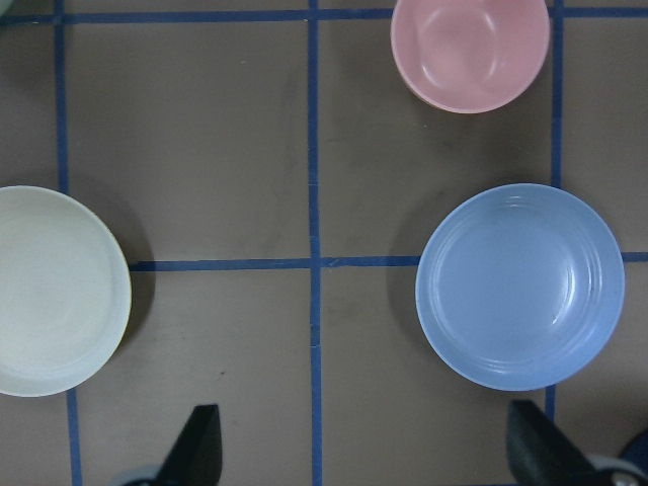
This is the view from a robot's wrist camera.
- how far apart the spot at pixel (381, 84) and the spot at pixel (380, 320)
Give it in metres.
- around 0.231 m
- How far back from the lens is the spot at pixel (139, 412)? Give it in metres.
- around 0.474 m
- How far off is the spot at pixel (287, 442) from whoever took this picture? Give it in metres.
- around 0.477 m
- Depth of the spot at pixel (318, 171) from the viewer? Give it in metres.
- around 0.461 m
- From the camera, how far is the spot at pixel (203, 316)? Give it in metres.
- around 0.468 m
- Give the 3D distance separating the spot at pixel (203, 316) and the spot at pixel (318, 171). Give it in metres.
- around 0.183 m
